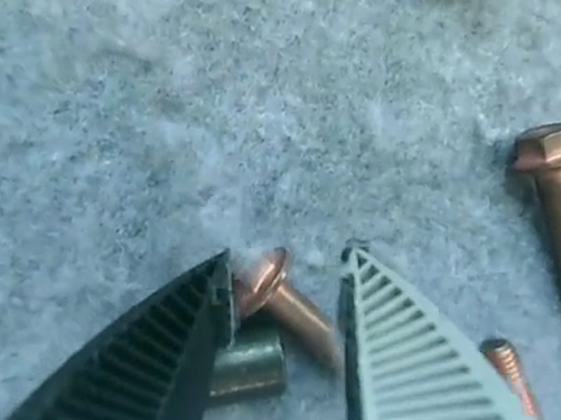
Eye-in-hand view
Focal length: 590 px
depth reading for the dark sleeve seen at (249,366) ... 13.3 cm
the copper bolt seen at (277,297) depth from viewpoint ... 13.8 cm
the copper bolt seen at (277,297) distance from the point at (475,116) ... 7.4 cm
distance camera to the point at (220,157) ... 14.4 cm
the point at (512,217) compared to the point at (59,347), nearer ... The point at (59,347)
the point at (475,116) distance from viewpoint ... 16.2 cm
